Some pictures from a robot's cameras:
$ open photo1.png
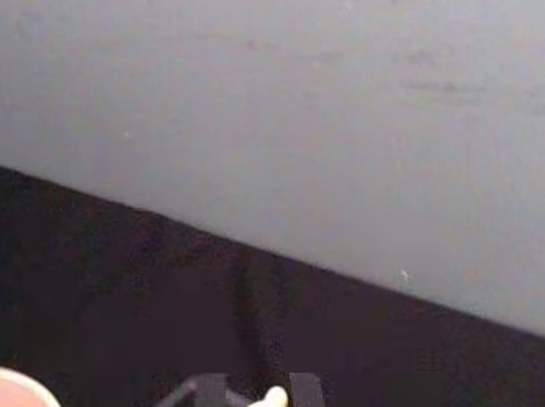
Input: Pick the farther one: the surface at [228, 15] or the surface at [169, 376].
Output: The surface at [228, 15].
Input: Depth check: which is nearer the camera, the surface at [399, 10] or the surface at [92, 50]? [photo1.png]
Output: The surface at [399, 10].
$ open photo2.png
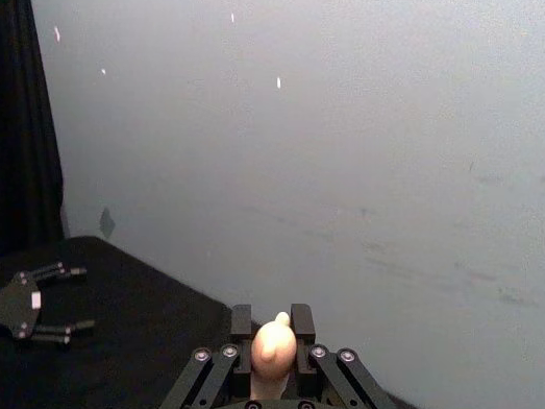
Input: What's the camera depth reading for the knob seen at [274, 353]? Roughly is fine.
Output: 14 centimetres.
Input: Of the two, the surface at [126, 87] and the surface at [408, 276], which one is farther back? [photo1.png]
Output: The surface at [126, 87].
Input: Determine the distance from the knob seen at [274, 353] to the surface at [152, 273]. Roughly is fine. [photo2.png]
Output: 68 centimetres.
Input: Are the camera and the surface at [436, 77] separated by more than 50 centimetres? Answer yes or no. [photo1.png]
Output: No.
